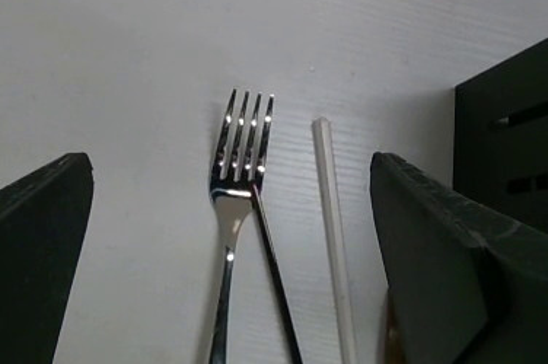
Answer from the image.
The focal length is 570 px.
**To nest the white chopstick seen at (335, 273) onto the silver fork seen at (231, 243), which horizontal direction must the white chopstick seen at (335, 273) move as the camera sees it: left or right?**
Left

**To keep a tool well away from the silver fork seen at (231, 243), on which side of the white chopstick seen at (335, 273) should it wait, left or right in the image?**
Right

